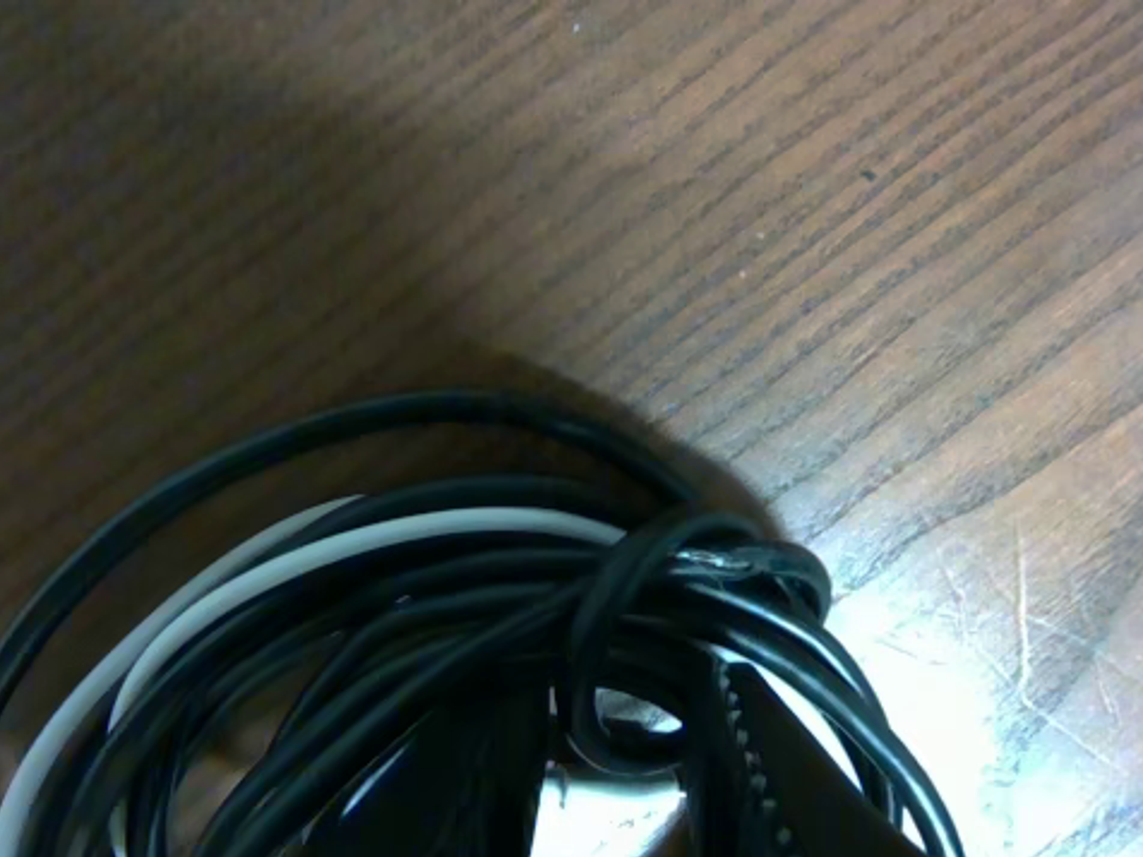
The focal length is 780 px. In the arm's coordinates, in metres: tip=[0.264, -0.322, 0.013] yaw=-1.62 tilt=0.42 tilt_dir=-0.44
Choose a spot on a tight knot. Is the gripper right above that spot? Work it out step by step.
Tight knot: at (680, 565)
Going straight down, the gripper lands at: (598, 685)
Gap right in the image ≈ 0.012 m
Gap up in the image ≈ 0.016 m
Image right, in the arm's axes = (cos(yaw), sin(yaw)) = (cos(-1.62), sin(-1.62)) = (-0.049, -0.999)
Image up, in the arm's axes = (-sin(yaw), cos(yaw)) = (0.999, -0.049)
Move = gap right × image right + gap up × image up = 0.012 × (-0.049, -0.999) + 0.016 × (0.999, -0.049) = (0.015, -0.013) m
New position = tip + move = (0.264, -0.322) + (0.015, -0.013) = (0.279, -0.335) m
Length of the move = √(0.015² + (-0.013)²) = 0.01985 m
Lined up (within 0.02 m)? 0.01985 < 0.02, so yes
